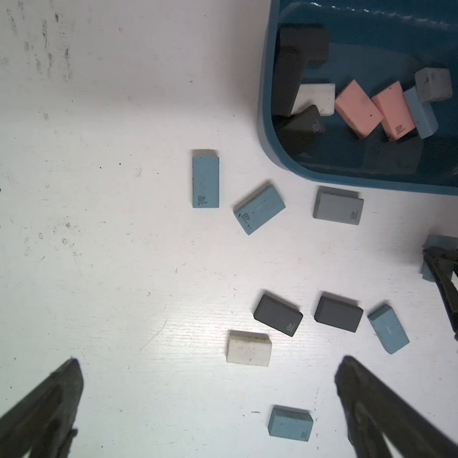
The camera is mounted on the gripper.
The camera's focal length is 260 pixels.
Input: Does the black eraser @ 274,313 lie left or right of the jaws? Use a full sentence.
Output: To center on the black eraser @ 274,313, the arm must translate right.
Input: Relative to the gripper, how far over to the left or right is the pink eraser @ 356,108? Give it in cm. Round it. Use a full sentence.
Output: To line the gripper up with the pink eraser @ 356,108, it needs to move 13 centimetres to the right.
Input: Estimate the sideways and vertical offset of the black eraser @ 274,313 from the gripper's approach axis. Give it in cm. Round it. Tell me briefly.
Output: It's 6 centimetres to the right and 10 centimetres down.
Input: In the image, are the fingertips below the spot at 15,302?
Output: Yes.
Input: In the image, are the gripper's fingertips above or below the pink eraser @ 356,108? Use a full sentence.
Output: The gripper's fingertips appear below the pink eraser @ 356,108 in the image.
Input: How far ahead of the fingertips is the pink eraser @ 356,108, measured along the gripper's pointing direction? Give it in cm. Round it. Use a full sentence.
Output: In the gripper's forward direction, the gap from the tips to the pink eraser @ 356,108 measures 19 centimetres.
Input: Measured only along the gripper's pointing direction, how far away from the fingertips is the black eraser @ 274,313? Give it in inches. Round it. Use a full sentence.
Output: Moving straight along its axis, the tool tip reaches the level of the black eraser @ 274,313 after 5 inches.
